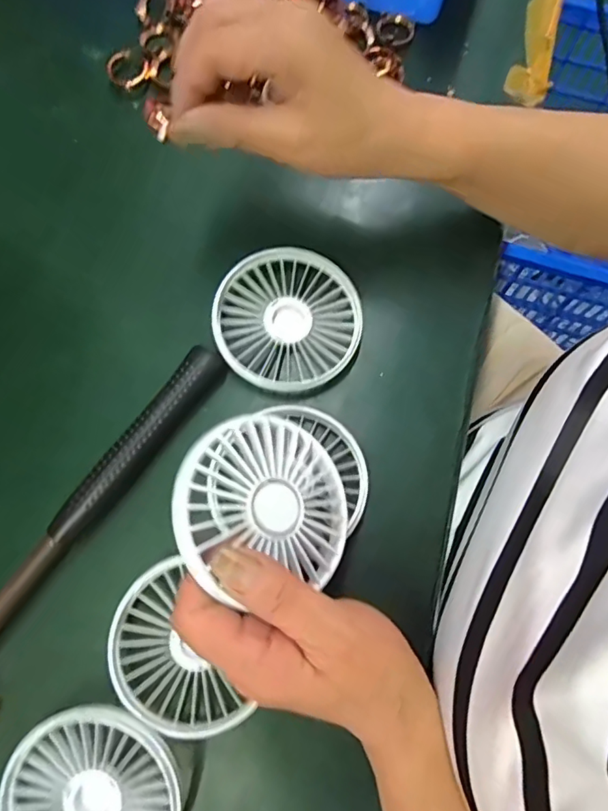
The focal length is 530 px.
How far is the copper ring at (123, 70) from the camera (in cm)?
36.8
